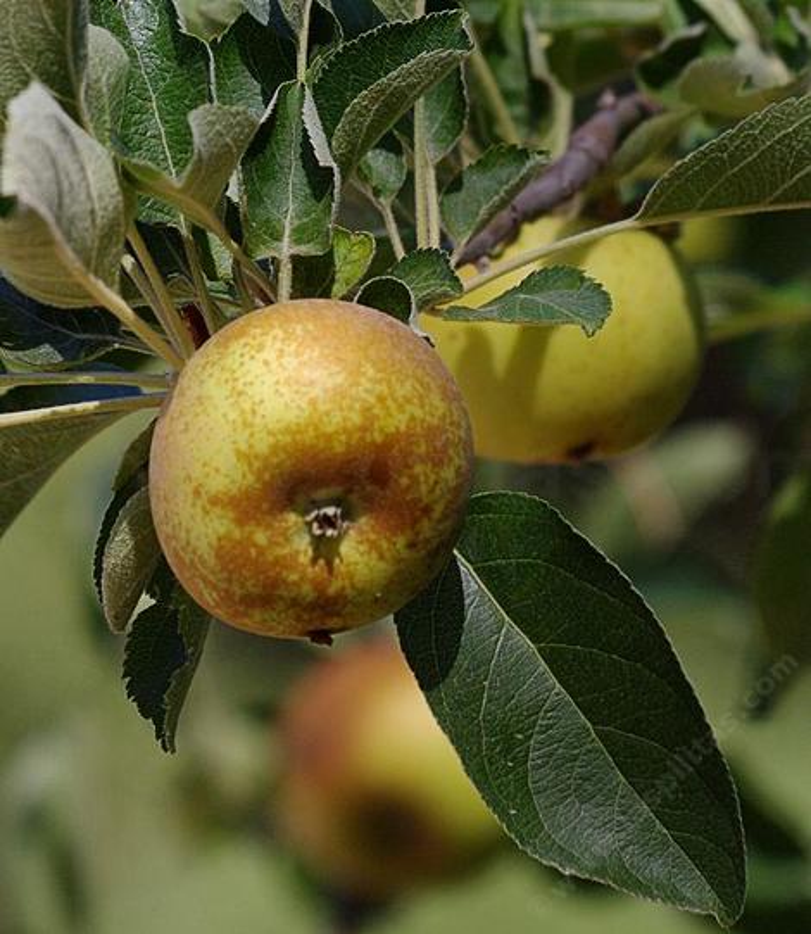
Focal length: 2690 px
From the image, the width of the leaf near x=577, y=712 is estimated at 0.045 m.
The real width of the apple near x=309, y=470 is roughly 0.057 m.
The overall length of the leaf near x=577, y=712 works out to 0.088 m.
Straight-line distance, the brown branch near x=565, y=171 to the leaf near x=577, y=712: 0.144 m.
The physical width of the brown branch near x=565, y=171 comes out to 0.009 m.
